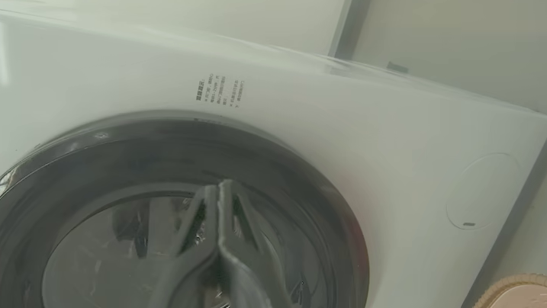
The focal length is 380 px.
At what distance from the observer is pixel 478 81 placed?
664mm

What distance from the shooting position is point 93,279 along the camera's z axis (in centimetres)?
43.2

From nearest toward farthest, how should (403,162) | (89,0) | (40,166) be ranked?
(40,166), (403,162), (89,0)

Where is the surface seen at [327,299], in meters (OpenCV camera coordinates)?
(0.069, 0.191, 0.506)

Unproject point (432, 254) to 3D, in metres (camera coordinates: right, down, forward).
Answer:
(0.211, 0.135, 0.538)

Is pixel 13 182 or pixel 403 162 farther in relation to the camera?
pixel 403 162

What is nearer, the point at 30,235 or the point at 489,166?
the point at 30,235

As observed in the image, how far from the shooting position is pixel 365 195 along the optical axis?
0.465m

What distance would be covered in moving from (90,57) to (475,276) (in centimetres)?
58.1

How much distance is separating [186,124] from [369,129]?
20.7 cm

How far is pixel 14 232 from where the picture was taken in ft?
1.110

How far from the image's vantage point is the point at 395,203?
1.588ft

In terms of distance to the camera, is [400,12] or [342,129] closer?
[342,129]

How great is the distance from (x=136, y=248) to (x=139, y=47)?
0.826 feet

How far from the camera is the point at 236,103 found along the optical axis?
14.75 inches

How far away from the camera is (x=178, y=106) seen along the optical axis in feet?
1.177

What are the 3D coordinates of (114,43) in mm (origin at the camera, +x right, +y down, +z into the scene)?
(-142, -100, 323)

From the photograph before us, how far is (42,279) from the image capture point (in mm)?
384

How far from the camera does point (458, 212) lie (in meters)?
0.519

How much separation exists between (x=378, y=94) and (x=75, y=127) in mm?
310

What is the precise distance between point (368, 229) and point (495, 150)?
17.8 cm

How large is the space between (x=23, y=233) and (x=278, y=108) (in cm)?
28.7

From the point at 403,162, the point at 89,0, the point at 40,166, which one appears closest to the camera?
the point at 40,166
